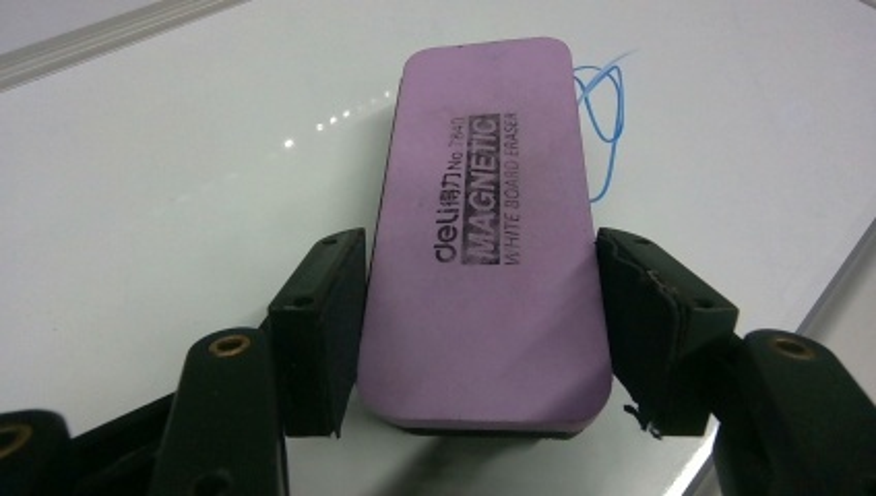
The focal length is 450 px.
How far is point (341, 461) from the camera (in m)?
0.11
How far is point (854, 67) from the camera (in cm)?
20.8
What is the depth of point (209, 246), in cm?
13.3
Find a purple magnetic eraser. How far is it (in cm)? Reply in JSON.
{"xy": [484, 352], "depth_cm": 8.6}
